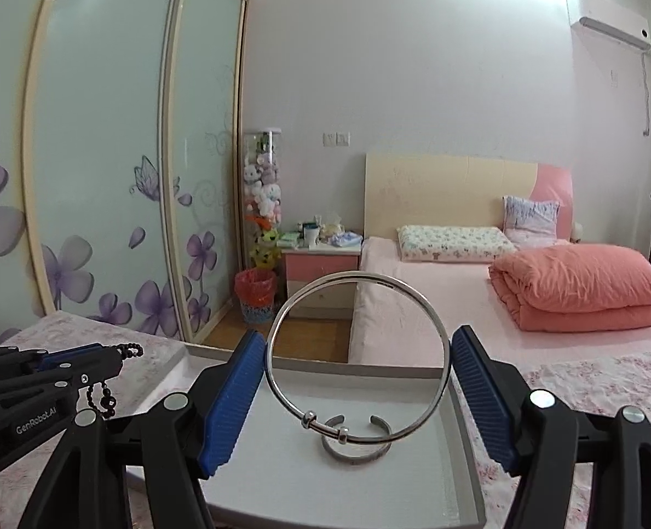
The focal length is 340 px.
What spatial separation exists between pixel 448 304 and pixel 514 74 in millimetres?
1733

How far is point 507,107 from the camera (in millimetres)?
1862

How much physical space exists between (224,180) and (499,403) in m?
2.204

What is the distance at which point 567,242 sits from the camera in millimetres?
1850

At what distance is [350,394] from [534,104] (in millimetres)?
2371

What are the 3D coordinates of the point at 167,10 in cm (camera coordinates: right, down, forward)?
(-80.2, -118.6, 114.4)

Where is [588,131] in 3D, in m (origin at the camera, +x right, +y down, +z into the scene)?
(1.913, -0.965, 1.782)

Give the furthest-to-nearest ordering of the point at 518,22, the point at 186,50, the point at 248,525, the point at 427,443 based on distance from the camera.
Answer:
the point at 518,22 > the point at 186,50 > the point at 427,443 > the point at 248,525

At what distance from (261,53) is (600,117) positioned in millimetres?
2570

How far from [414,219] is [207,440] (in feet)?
7.027

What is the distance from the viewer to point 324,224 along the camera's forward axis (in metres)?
2.200

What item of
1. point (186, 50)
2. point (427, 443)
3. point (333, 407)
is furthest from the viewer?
point (186, 50)

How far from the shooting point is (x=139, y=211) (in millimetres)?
1302

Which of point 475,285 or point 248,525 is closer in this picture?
point 248,525

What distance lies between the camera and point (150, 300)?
141.0cm

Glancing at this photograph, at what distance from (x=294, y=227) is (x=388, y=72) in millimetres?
1236

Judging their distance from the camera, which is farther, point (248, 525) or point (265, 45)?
point (265, 45)

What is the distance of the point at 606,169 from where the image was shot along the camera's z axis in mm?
1832

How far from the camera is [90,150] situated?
95.1 cm

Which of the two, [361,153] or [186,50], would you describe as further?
[361,153]

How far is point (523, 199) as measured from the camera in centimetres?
190.9

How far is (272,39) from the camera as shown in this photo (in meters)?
1.956

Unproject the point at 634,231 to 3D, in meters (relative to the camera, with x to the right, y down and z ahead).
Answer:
(2.549, -0.236, 1.915)
